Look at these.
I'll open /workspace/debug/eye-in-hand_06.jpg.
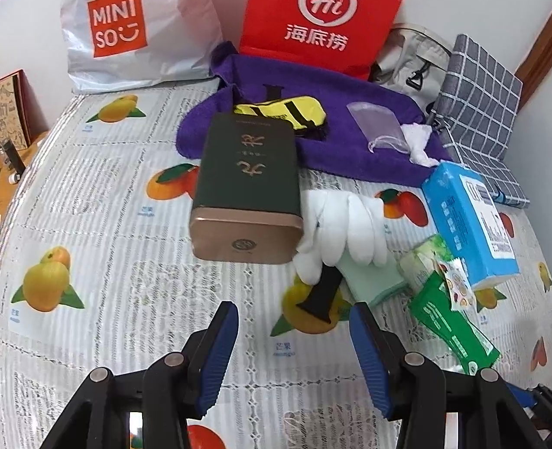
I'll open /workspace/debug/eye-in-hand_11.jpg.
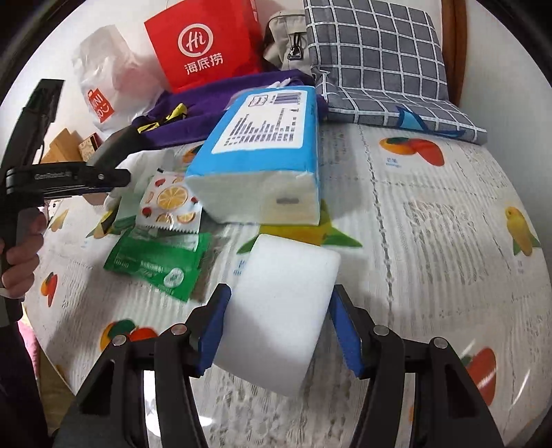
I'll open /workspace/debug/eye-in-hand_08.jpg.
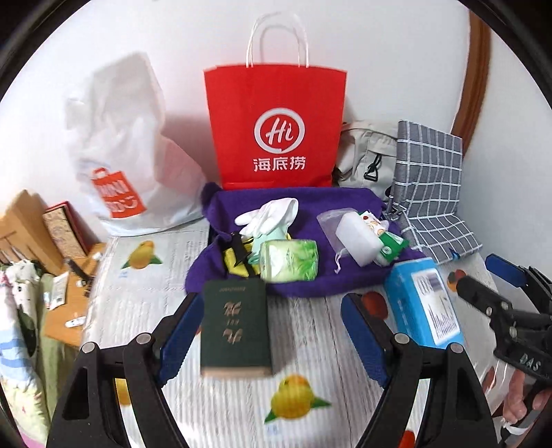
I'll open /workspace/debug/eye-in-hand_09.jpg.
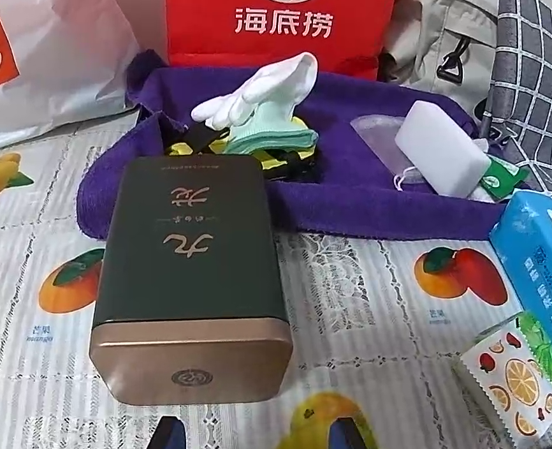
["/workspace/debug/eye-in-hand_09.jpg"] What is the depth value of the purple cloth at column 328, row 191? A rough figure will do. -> About 25 centimeters.
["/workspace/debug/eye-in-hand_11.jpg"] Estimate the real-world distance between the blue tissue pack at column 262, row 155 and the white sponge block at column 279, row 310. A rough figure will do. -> The distance is about 9 centimeters.
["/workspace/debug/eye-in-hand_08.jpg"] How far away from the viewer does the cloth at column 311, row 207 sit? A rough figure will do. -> 42 centimeters.
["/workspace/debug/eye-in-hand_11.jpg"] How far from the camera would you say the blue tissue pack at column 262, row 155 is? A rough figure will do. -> 13 centimeters.
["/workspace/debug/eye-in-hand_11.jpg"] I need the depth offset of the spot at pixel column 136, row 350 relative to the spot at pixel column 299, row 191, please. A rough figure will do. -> -7 centimeters, approximately.
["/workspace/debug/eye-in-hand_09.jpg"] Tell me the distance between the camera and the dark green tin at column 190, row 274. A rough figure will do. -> That's 15 centimeters.
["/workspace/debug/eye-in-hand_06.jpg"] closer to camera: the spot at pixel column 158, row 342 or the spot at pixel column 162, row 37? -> It's the spot at pixel column 158, row 342.
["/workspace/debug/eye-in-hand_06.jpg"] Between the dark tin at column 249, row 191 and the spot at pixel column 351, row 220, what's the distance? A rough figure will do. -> It comes to 10 centimeters.
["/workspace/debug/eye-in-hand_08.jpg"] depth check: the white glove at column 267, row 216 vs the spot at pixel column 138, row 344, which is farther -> The farther one is the white glove at column 267, row 216.
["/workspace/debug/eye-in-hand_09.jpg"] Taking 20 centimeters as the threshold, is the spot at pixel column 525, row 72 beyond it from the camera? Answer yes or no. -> yes
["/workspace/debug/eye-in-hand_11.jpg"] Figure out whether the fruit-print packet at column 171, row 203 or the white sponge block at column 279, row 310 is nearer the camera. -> Closer: the white sponge block
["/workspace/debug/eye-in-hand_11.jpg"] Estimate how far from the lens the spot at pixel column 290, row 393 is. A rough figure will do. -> About 8 centimeters.
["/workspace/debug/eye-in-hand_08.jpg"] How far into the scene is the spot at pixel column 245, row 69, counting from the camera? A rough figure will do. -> Close to 24 centimeters.
